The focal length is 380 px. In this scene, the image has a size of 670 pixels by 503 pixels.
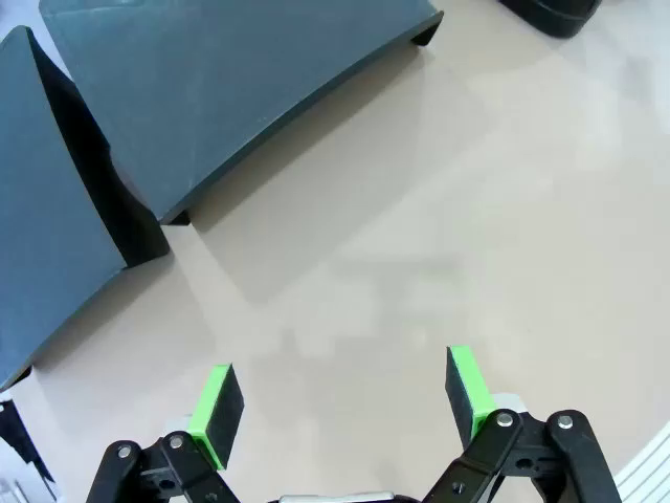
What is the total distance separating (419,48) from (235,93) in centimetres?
15.0

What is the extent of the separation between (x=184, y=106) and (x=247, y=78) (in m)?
0.041

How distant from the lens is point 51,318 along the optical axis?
21.1 cm

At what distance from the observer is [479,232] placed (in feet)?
0.784

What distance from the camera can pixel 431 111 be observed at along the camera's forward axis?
251 mm

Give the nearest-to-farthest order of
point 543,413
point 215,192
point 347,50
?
point 347,50 → point 543,413 → point 215,192

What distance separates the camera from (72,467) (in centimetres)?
27.4

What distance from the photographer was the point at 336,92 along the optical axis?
0.263 metres

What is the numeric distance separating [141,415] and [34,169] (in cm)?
20.9

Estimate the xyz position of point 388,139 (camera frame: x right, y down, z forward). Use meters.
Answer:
(0.035, -0.082, 0.254)

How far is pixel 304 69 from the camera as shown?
196mm

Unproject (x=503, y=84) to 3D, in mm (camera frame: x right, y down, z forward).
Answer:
(123, -130, 245)

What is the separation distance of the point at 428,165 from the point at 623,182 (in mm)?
154

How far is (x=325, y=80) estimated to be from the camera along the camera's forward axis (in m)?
0.196

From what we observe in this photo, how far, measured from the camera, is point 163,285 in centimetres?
27.1

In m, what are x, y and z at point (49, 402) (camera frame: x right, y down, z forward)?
(-0.291, 0.146, 0.284)

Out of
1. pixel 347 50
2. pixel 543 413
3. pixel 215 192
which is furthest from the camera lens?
pixel 215 192

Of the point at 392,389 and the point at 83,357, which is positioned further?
the point at 83,357

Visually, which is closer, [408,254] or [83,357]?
[408,254]

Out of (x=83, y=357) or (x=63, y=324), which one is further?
(x=83, y=357)

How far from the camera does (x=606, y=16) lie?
0.234 meters

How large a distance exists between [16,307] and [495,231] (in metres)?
0.354

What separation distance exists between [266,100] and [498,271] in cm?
17.9
